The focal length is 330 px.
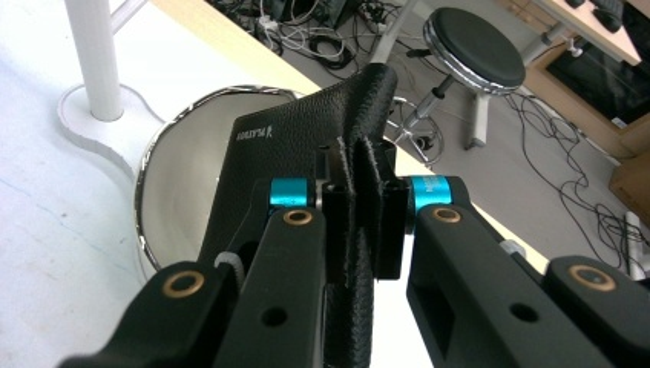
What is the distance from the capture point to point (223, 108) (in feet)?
0.61

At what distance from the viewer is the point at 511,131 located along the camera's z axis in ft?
5.92

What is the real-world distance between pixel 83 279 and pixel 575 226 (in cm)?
193.5

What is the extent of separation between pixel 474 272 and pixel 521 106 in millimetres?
2324

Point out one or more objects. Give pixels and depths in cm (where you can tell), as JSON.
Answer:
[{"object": "dish", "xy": [154, 177], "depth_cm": 16.8}, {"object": "wallet", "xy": [307, 131]}]

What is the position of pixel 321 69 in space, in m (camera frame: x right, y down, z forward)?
(-0.015, -0.494, 1.445)

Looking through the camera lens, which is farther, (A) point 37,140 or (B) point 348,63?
(B) point 348,63

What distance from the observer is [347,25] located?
1703mm

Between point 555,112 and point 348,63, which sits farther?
point 555,112

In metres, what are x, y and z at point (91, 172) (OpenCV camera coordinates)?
(-0.160, -0.008, 0.226)

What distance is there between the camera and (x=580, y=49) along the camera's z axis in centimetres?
142.5

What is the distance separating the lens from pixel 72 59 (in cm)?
26.6

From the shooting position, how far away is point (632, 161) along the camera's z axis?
190.8 cm

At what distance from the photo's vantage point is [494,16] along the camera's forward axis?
61.34 inches

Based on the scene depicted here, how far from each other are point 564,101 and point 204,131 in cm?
246.1

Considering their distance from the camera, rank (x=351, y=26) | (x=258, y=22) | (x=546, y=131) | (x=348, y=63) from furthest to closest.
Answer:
(x=546, y=131) → (x=351, y=26) → (x=348, y=63) → (x=258, y=22)

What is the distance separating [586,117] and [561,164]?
451 mm

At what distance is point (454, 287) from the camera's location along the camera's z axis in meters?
0.06
